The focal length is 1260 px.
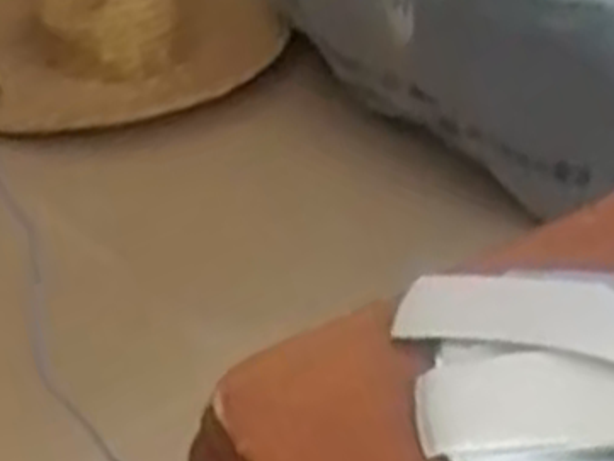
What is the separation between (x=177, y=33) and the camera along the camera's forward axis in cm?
146.5

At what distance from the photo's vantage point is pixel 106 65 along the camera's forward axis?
147.9 centimetres

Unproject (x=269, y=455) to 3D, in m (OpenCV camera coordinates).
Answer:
(-0.014, 0.087, 0.482)

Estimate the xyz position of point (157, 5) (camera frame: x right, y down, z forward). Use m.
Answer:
(-0.170, -0.252, 1.452)

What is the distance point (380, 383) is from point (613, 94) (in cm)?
70.9

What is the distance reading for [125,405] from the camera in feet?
4.67

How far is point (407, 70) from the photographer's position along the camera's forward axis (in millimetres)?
1301

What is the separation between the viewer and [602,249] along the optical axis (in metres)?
0.59

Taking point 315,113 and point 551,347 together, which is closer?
point 551,347

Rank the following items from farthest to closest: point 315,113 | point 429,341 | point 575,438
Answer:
point 315,113 → point 429,341 → point 575,438

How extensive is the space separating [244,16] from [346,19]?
0.16 metres

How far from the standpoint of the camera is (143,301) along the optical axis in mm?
1412

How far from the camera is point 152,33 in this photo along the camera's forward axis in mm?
1451

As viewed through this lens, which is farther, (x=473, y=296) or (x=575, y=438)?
(x=473, y=296)

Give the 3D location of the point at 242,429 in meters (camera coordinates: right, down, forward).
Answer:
(-0.025, 0.079, 0.494)

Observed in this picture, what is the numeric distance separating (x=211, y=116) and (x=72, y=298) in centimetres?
26.1

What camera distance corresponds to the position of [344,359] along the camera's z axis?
0.52 metres

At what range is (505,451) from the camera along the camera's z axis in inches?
18.59

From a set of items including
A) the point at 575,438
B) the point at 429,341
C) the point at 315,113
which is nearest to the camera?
the point at 575,438

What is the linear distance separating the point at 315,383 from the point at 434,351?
54mm

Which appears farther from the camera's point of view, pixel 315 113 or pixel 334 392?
pixel 315 113

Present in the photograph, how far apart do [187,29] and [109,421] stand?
17.89 inches

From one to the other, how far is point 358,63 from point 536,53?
245 millimetres
